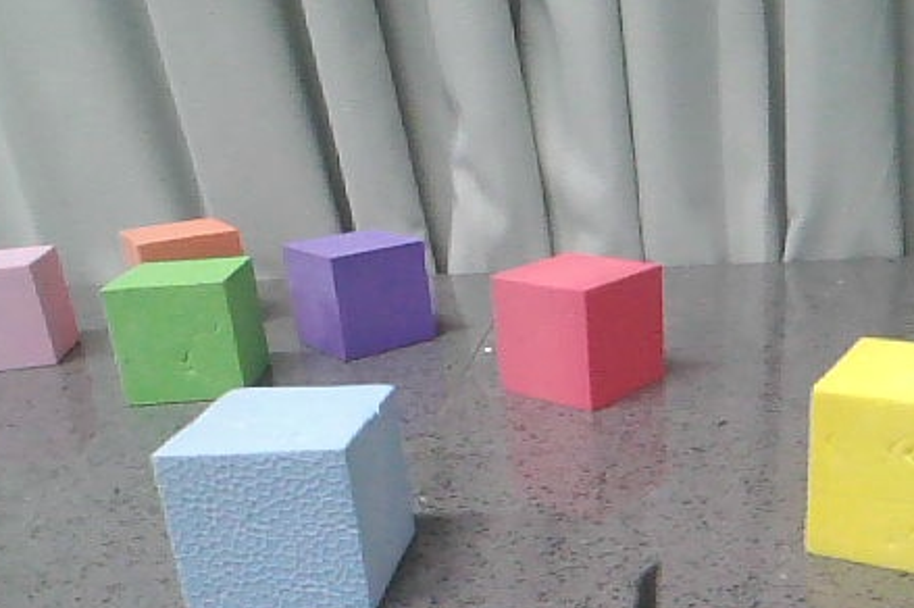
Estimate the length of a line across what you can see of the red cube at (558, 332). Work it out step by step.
Physical size ~ 8.2 cm
Endpoints: (498, 335), (663, 328)
Size in pixels = sqrt((663 - 498)**2 + (335 - 328)**2) = 165 px
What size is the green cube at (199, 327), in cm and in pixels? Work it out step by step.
Physical size ~ 7.6 cm
Endpoints: (114, 341), (261, 317)
Size in pixels = sqrt((261 - 114)**2 + (341 - 317)**2) = 149 px
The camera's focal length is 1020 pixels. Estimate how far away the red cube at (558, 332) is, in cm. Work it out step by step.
Depth = focal length * physical size / size in pixels = 1020 * 8.2 / 165 = 50.7 cm
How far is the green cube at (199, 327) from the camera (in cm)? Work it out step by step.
Depth = focal length * physical size / size in pixels = 1020 * 7.6 / 149 = 52.0 cm
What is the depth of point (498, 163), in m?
0.744
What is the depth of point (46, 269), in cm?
60.6
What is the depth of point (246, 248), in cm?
77.6
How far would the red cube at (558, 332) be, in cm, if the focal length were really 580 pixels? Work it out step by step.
Depth = focal length * physical size / size in pixels = 580 * 8.2 / 165 = 28.8 cm
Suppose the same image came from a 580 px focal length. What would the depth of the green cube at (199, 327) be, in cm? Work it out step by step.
Depth = focal length * physical size / size in pixels = 580 * 7.6 / 149 = 29.6 cm
